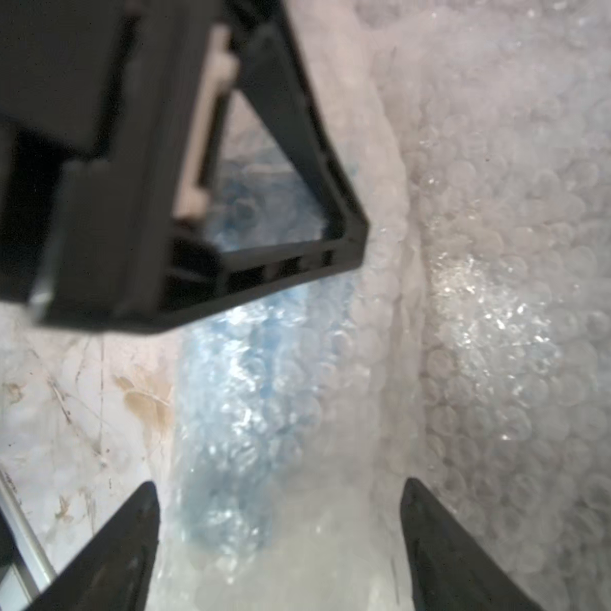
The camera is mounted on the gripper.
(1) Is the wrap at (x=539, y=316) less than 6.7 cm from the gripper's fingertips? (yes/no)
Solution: No.
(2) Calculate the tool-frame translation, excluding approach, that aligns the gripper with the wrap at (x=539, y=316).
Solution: 8.8 cm right, then 3.2 cm up.
